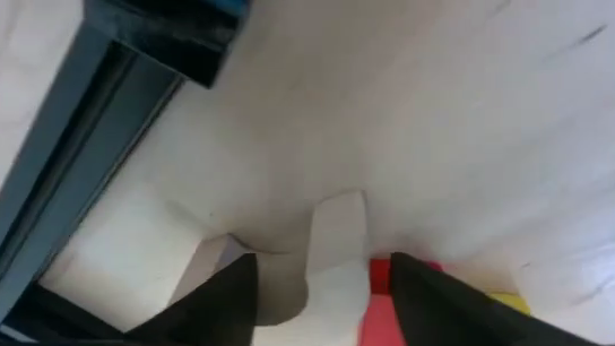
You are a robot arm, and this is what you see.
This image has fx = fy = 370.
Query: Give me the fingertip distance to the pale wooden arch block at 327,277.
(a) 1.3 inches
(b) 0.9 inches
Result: (b)
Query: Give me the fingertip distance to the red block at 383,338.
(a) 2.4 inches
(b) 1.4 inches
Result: (b)
